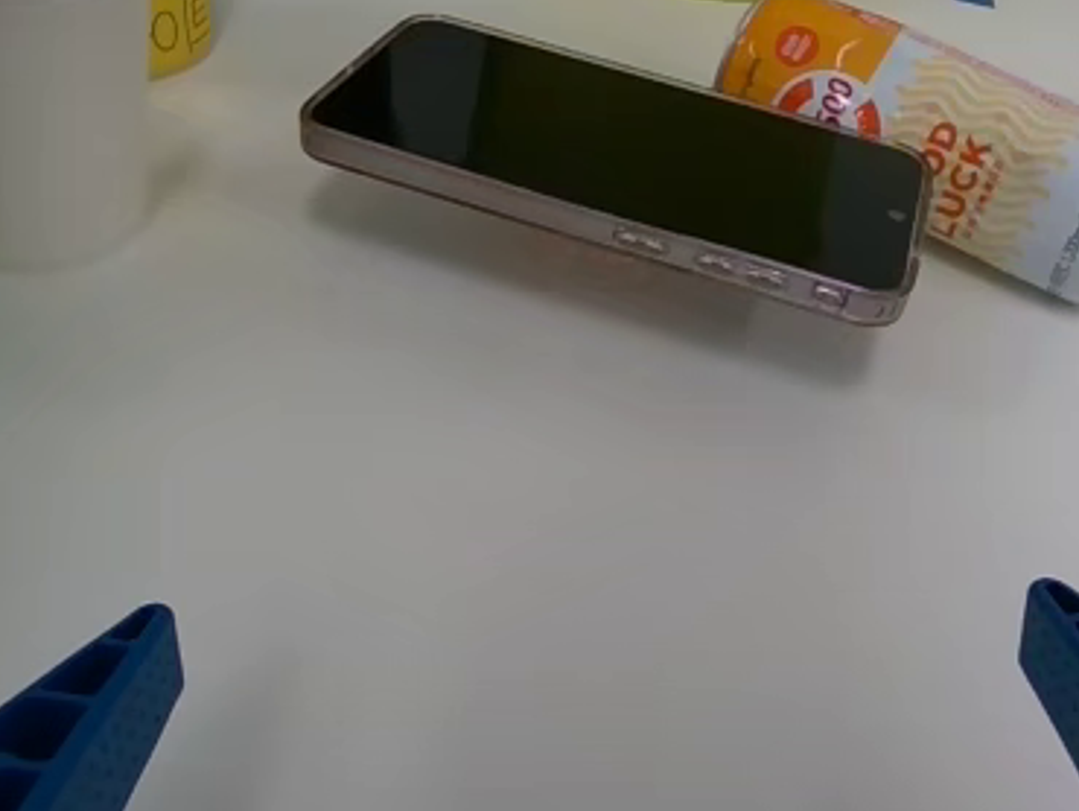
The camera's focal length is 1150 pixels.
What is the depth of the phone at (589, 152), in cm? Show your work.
Actual span ≈ 16.0 cm
Endpoints: (335, 79), (918, 247)
Span in pixels = √((918 - 335)² + (247 - 79)²) = 607 px
Distance from the camera = focal length · actual span / span in pixels = 1150 · 16.0 / 607 = 30.3 cm
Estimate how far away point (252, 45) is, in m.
0.396
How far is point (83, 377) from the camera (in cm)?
26.7
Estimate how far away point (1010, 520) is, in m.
0.272
